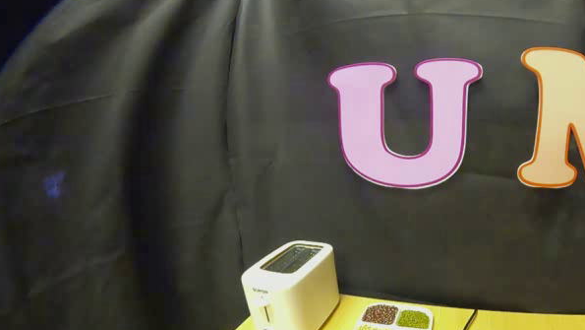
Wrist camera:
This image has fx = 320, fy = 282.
Estimate how far from the lens the spot at (x=523, y=104) is. (Unit: cm)
43.2 centimeters from the camera.

Say the depth of the spot at (x=513, y=221). (Unit: cm)
Its depth is about 45.2 centimeters.

Find which of the spot at (x=516, y=296) and the spot at (x=233, y=310) lies farther from the camera.
The spot at (x=233, y=310) sits farther back.

Which of the two, the spot at (x=499, y=65) or the spot at (x=376, y=266), is further from the camera?
Looks like the spot at (x=376, y=266).

Say the depth of the spot at (x=345, y=84). (Unit: cm)
Maybe 61.3 centimeters.

